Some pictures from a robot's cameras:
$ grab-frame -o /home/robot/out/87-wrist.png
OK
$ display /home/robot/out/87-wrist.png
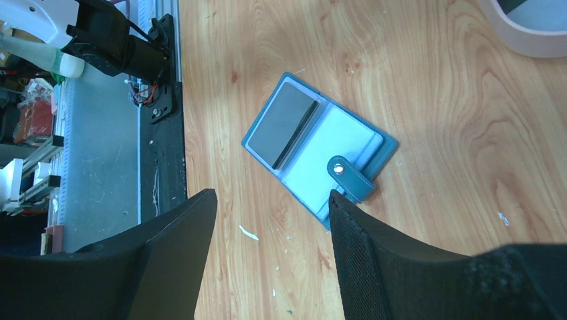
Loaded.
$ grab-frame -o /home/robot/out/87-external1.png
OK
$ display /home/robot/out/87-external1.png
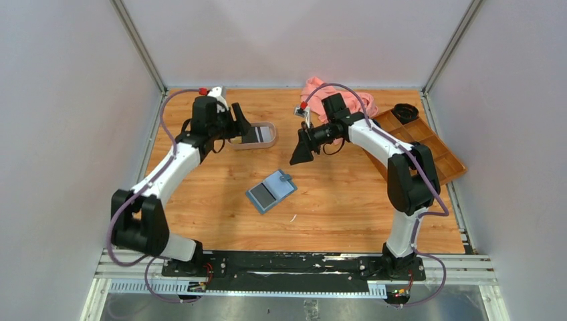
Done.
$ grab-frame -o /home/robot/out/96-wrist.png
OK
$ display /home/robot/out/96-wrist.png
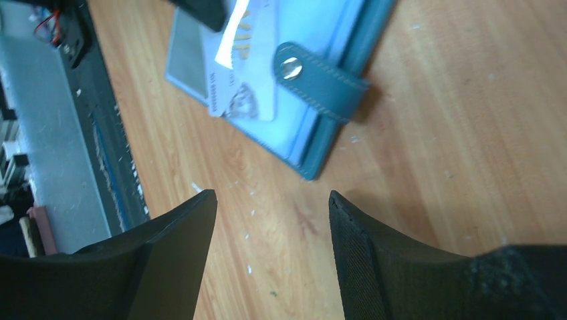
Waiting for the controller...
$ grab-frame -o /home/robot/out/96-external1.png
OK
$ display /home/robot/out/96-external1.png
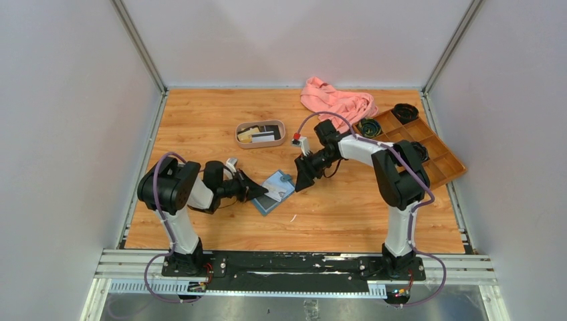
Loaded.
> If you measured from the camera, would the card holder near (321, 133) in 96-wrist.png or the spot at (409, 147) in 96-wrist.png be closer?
the spot at (409, 147) in 96-wrist.png
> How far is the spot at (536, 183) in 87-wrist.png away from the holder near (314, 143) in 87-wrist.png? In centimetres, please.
17.3 cm
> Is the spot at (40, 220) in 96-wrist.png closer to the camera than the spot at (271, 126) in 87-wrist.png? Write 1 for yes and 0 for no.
0
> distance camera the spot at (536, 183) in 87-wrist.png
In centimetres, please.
19.3 cm
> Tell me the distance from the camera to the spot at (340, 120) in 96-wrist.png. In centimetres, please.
13.3 cm
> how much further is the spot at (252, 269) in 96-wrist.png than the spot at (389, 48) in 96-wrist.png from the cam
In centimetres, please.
8.4 cm
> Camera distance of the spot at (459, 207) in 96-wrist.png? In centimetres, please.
12.0 cm
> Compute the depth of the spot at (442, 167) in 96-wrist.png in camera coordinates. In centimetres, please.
12.2 cm
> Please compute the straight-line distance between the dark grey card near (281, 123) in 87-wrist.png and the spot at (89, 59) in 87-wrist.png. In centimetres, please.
29.9 cm
